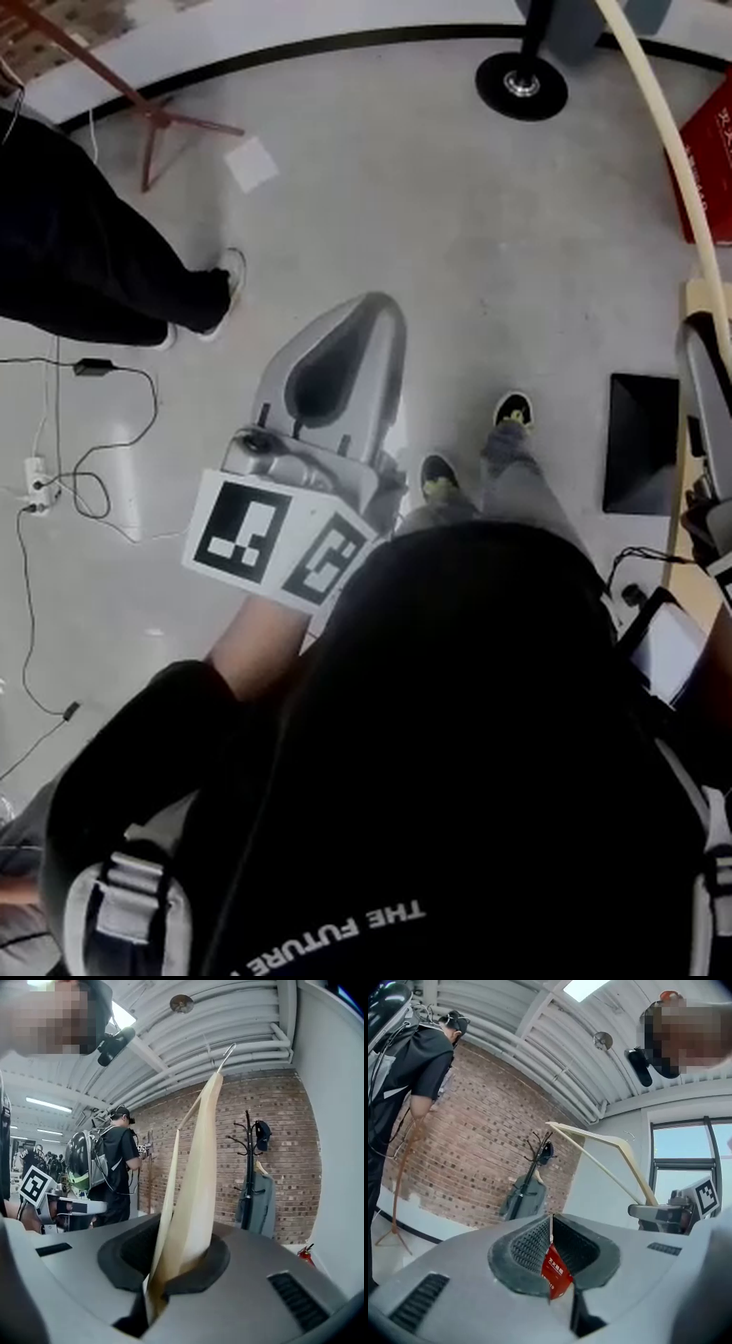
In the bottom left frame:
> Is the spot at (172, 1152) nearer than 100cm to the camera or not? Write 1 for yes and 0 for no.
0
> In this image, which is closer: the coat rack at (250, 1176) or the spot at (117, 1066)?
The coat rack at (250, 1176).
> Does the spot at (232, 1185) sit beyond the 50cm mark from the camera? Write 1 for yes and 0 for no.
1
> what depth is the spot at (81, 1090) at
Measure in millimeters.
Roughly 1531mm.
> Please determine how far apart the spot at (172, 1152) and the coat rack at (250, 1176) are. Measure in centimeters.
Roughly 109cm.
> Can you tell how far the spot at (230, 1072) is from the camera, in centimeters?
Roughly 120cm.
